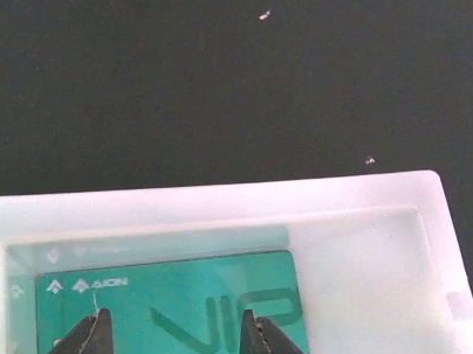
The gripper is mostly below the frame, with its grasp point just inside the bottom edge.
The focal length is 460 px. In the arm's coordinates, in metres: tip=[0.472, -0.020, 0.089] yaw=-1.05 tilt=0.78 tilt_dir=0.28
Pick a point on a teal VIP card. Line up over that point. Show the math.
Teal VIP card: at (185, 302)
Spot straight below the gripper: (132, 335)
Offset right in the picture: about 0.019 m
Offset up in the picture: about 0.012 m
Picture right, in the arm's axes = (cos(yaw), sin(yaw)) = (cos(-1.05), sin(-1.05)) = (0.498, -0.867)
Picture up, in the arm's axes = (-sin(yaw), cos(yaw)) = (0.867, 0.498)
Move = offset right * picture right + offset up * picture up = 0.019 * (0.498, -0.867) + 0.012 * (0.867, 0.498) = (0.020, -0.010) m
Target = tip + move = (0.472, -0.020) + (0.020, -0.010) = (0.492, -0.030) m
Length of the move = sqrt(0.020^2 + (-0.010)^2) = 0.022 m
Already lined up (within 0.02 m)? 0.022 >= 0.02, so no
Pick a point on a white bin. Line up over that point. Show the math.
White bin: at (431, 250)
Spot straight below the gripper: (132, 335)
Offset right in the picture: about 0.067 m
Offset up in the picture: about 0.022 m
Picture right, in the arm's axes = (cos(yaw), sin(yaw)) = (cos(-1.05), sin(-1.05)) = (0.498, -0.867)
Picture up, in the arm's axes = (-sin(yaw), cos(yaw)) = (0.867, 0.498)
Move = offset right * picture right + offset up * picture up = 0.067 * (0.498, -0.867) + 0.022 * (0.867, 0.498) = (0.052, -0.047) m
Target = tip + move = (0.472, -0.020) + (0.052, -0.047) = (0.524, -0.067) m
Length of the move = sqrt(0.052^2 + (-0.047)^2) = 0.070 m
Already lined up (within 0.02 m)? 0.070 >= 0.02, so no
